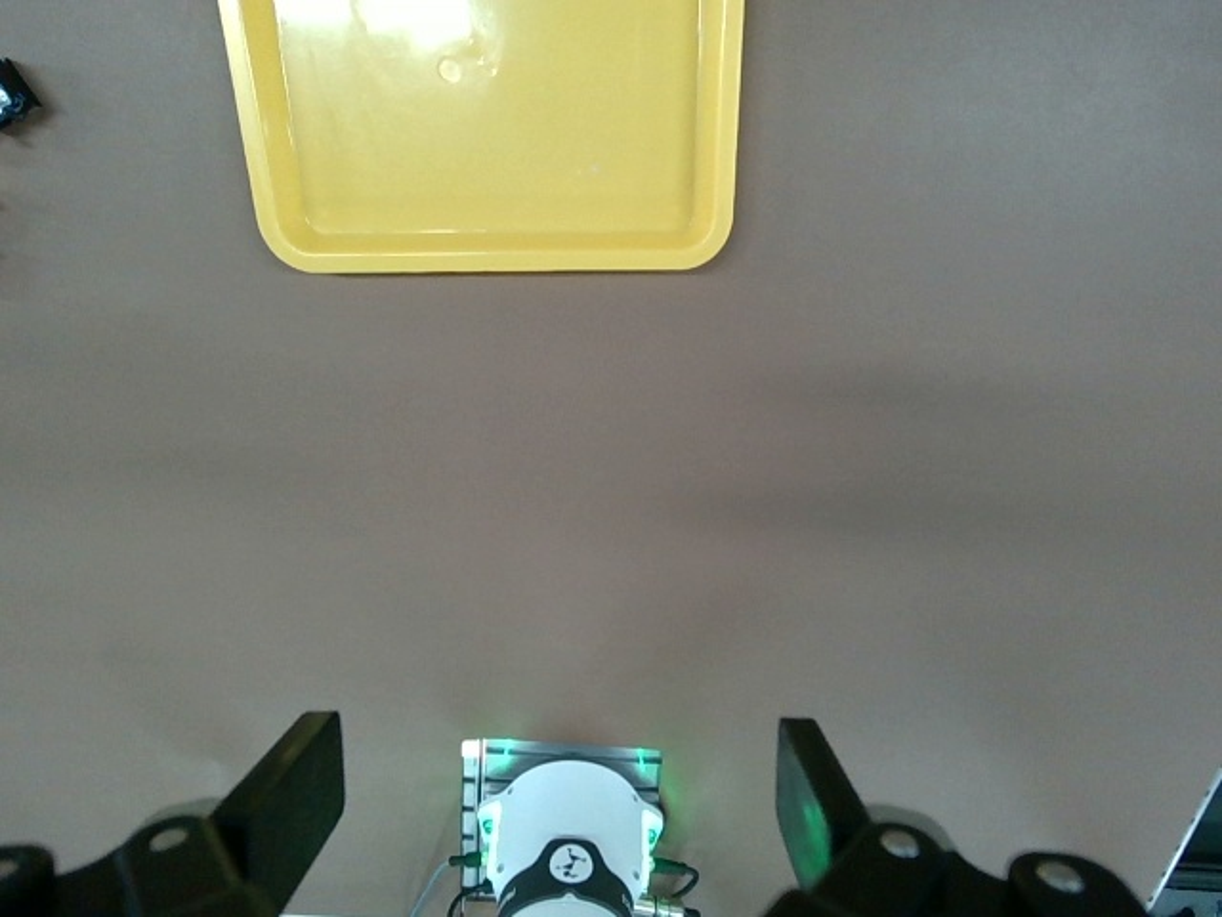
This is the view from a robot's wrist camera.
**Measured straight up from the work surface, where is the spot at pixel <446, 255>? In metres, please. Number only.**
0.019

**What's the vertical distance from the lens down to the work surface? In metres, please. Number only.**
0.572

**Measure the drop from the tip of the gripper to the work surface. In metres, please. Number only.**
0.443

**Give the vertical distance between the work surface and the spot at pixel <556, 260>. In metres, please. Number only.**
0.022

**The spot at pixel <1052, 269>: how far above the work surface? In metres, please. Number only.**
0.000

